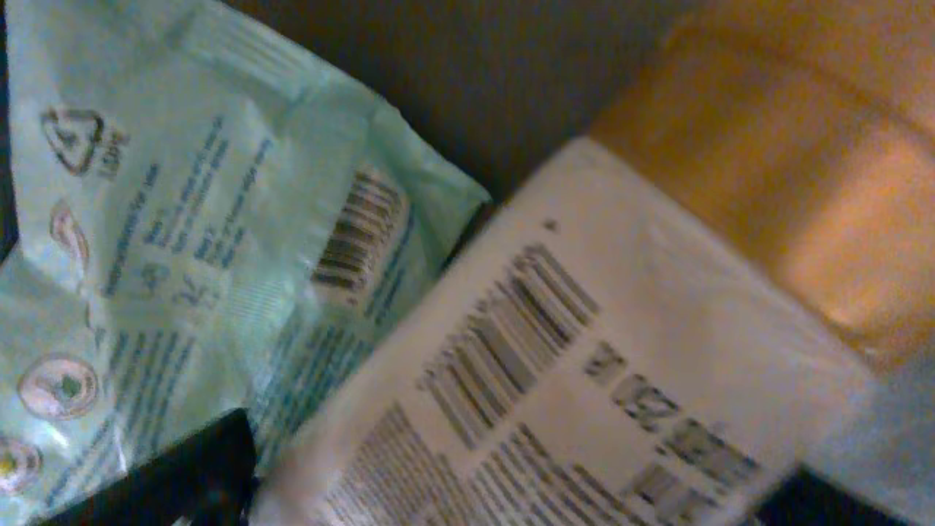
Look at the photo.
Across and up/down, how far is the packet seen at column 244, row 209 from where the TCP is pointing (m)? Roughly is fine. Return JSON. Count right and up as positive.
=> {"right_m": -0.04, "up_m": 0.04}
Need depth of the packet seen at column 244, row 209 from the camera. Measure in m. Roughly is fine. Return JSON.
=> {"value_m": 0.09}
